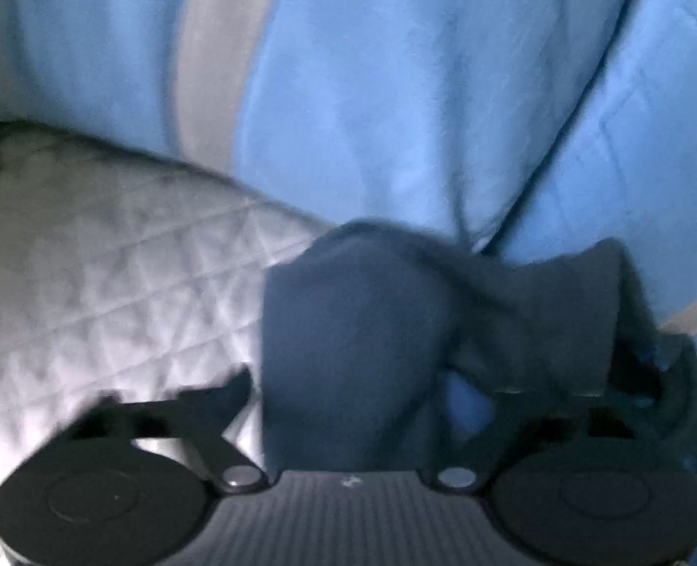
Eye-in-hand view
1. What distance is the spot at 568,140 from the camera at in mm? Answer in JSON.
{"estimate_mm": 186}
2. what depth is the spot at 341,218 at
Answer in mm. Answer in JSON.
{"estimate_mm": 233}
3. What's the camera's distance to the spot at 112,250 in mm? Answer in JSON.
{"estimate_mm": 228}
